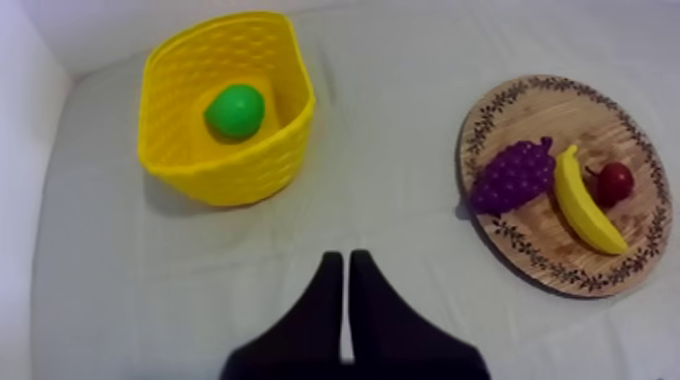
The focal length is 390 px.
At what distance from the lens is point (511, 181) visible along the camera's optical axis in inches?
15.69

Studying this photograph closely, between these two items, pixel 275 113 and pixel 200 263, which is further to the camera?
pixel 275 113

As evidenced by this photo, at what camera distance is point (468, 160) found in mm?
460

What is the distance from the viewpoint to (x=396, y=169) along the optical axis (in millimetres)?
473

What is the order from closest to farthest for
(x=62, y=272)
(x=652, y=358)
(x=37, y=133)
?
(x=652, y=358), (x=62, y=272), (x=37, y=133)

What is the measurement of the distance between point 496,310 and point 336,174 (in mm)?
246

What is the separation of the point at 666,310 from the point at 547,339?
0.607 feet

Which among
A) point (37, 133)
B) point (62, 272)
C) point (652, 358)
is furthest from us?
point (37, 133)

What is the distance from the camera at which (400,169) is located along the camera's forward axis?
472 mm

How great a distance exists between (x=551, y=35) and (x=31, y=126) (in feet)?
2.87

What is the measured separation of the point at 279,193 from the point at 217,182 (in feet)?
0.33

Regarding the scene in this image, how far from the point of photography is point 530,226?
1.383ft

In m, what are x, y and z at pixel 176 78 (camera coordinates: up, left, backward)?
(0.152, 0.216, -0.472)

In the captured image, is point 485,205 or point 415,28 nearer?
point 485,205

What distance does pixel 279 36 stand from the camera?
1.523 feet

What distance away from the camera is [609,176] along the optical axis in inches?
15.88

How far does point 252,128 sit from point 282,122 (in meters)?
0.04

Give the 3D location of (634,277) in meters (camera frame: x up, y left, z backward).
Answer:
(-0.103, -0.360, -0.369)

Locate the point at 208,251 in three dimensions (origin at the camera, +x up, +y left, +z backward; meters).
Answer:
(-0.068, 0.153, -0.439)

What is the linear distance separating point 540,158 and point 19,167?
0.71 m

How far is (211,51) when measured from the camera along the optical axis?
480mm

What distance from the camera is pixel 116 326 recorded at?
15.77 inches
